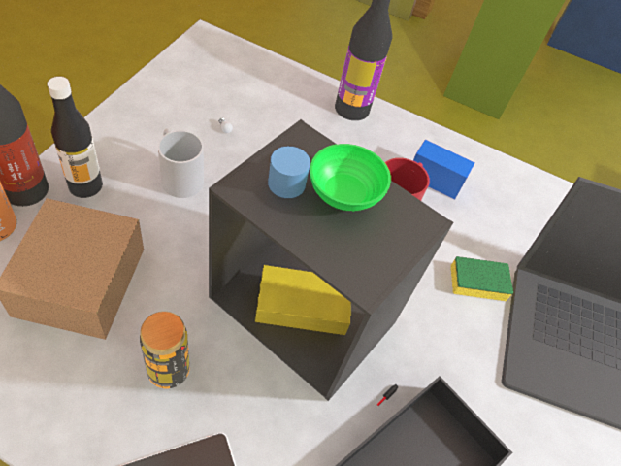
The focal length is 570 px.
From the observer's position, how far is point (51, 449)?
746mm

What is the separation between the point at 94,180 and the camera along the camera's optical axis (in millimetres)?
971

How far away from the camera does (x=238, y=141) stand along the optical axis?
3.680ft

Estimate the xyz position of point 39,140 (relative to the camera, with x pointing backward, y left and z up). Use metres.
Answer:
(-2.076, 1.011, 0.346)

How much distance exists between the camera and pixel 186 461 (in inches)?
29.76

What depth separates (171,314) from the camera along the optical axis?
743 mm

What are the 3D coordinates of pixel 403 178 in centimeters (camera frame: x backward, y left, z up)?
(-103.0, -16.4, 9.8)

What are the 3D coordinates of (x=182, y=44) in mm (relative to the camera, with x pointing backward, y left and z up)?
(-1272, 287, 425)

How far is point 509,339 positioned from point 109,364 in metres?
0.624

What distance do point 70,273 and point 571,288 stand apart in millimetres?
822

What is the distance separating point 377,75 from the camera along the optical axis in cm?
111.9

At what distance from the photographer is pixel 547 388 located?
35.24 inches

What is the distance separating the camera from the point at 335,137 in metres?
1.166

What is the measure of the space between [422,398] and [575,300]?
0.339 m

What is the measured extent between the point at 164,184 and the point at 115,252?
0.692ft

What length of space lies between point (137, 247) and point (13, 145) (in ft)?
0.798

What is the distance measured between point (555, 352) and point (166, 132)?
74.5 cm

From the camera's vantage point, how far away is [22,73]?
2267 millimetres
